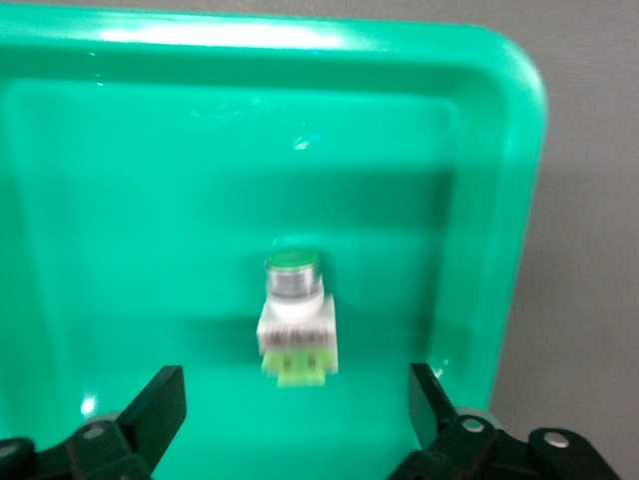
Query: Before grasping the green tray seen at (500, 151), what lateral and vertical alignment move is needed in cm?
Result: right by 8.4; up by 10.1
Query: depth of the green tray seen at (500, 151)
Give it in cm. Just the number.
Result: 16.0
